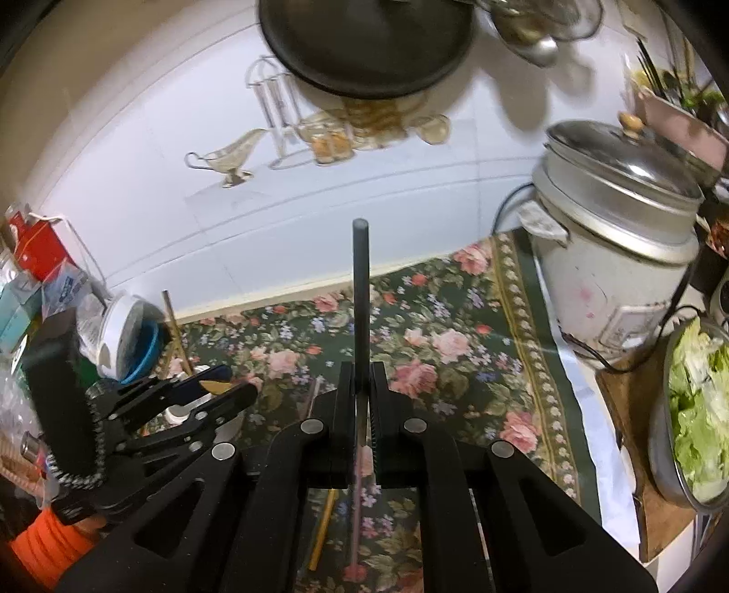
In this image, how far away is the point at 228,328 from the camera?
531 millimetres

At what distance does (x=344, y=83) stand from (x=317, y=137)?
9.6 centimetres

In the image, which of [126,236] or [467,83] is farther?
[126,236]

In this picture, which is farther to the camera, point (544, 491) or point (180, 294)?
point (180, 294)

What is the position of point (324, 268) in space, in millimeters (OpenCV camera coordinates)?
(-54, -56, 478)

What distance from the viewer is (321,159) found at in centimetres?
34.5

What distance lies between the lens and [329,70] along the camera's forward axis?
218mm

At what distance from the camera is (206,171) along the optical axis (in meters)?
0.340

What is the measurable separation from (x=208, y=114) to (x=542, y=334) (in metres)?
0.546

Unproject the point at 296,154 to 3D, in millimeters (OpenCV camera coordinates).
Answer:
(-81, -199, 338)

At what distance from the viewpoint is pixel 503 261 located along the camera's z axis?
338 millimetres

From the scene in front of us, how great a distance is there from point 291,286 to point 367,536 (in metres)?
0.417

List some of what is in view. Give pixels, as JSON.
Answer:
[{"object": "rice cooker", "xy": [611, 255]}, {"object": "orange sleeve", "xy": [41, 543]}, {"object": "dark pan", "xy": [364, 41]}, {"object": "dark grey chopstick", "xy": [360, 292]}]

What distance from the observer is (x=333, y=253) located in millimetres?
456

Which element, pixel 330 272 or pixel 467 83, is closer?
pixel 467 83

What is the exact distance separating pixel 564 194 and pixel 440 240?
0.757 feet

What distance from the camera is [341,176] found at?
14.32 inches

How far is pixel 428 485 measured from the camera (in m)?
0.056
